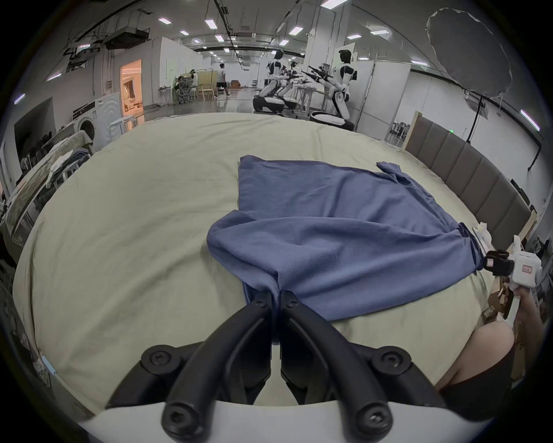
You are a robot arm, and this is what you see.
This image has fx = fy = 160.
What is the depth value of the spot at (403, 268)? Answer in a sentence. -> From where the picture was taken, the spot at (403, 268) is about 17.7 centimeters away.
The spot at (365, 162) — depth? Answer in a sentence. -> Measured from the camera, the spot at (365, 162) is 47.8 centimeters away.
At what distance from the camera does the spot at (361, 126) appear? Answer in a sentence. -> The spot at (361, 126) lies at roughly 281.5 centimeters from the camera.
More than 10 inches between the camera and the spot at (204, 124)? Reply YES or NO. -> YES
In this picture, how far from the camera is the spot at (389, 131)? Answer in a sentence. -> The spot at (389, 131) sits 210.7 centimeters from the camera.
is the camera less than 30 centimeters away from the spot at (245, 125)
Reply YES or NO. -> NO
